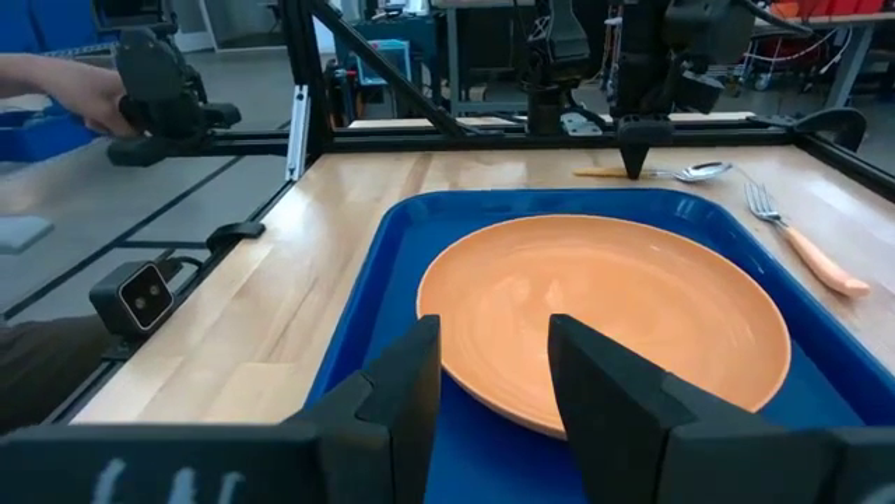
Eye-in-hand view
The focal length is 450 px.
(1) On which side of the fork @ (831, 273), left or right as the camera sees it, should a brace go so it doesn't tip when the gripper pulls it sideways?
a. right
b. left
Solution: b
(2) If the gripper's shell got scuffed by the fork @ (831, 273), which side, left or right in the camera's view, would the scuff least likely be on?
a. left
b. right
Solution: a
